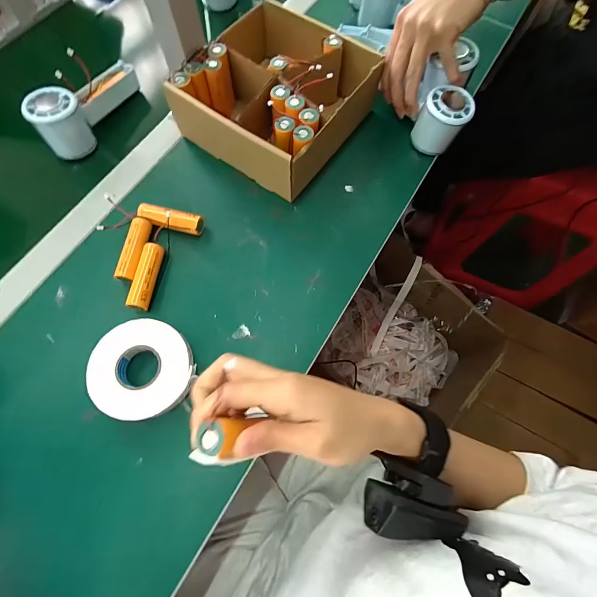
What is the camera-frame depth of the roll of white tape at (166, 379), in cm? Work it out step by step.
Opposite edges: (85, 371), (195, 371)
Actual size parallel to the image plane ≈ 10.9 cm
Size in the image = 195 - 85 = 110 px
Focal length ≈ 330 px
Distance from the camera = focal length × actual size / size in the image = 330 × 10.9 / 110 = 32.7 cm
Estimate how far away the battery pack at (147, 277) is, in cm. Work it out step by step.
Opposite edges: (155, 243), (136, 309)
Actual size parallel to the image plane ≈ 7.4 cm
Size in the image = √((155 - 136)² + (309 - 243)²) = 69 px
Distance from the camera = focal length × actual size / size in the image = 330 × 7.4 / 69 = 35.4 cm
